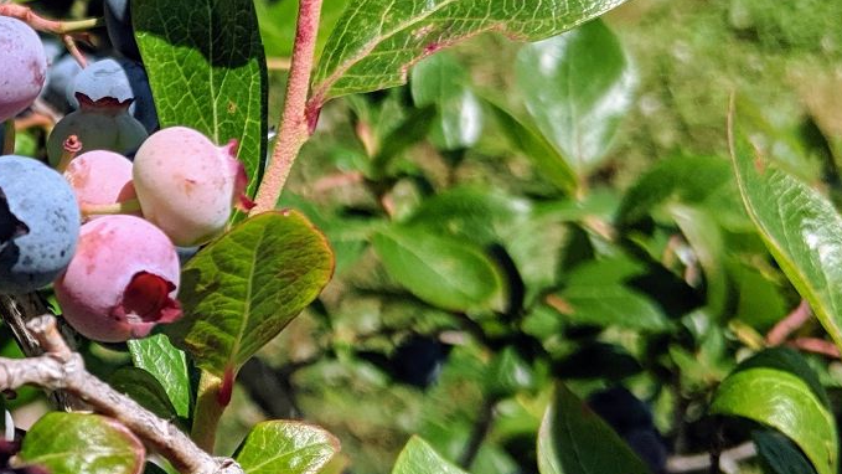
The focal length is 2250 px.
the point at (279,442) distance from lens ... 10.5 inches
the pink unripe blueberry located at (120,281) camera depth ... 9.3 inches
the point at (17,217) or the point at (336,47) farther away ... The point at (336,47)
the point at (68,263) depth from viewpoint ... 9.2 inches
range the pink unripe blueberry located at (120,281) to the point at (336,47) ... 2.1 inches
